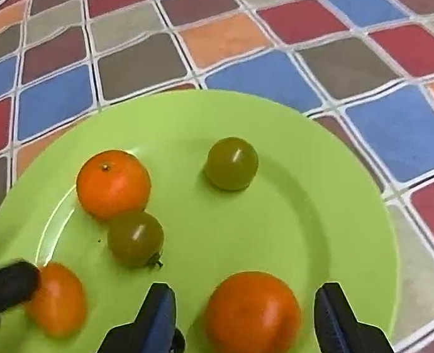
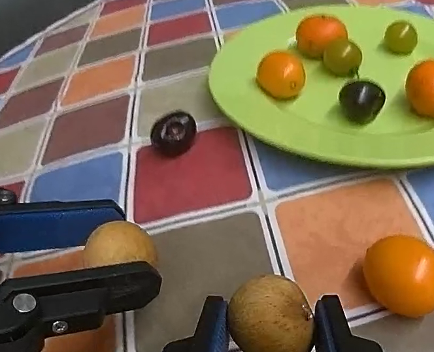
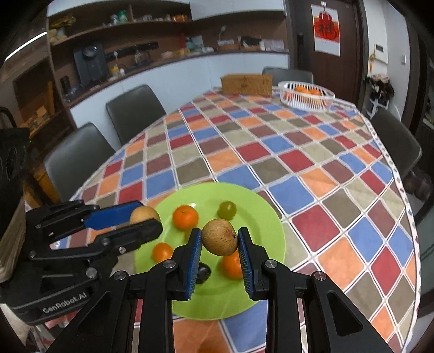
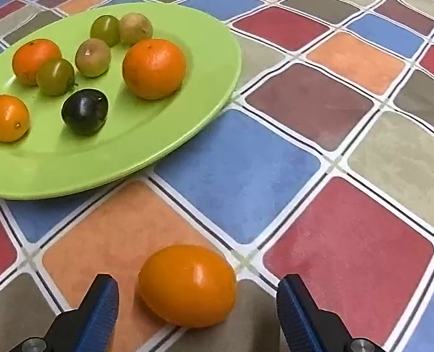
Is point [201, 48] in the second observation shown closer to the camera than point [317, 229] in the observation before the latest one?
no
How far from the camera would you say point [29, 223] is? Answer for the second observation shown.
about 13.6 cm
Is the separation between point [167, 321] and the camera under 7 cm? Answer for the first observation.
no
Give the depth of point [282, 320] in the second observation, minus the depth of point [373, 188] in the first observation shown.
-8.7 cm
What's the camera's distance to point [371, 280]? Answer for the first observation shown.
about 16.2 cm
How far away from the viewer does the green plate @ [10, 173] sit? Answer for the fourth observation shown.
about 16.4 cm
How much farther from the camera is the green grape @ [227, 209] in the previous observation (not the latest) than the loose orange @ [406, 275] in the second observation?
11.0 cm
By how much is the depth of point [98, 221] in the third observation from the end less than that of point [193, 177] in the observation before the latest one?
19.6 cm
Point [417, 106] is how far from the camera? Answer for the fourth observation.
about 21.1 cm
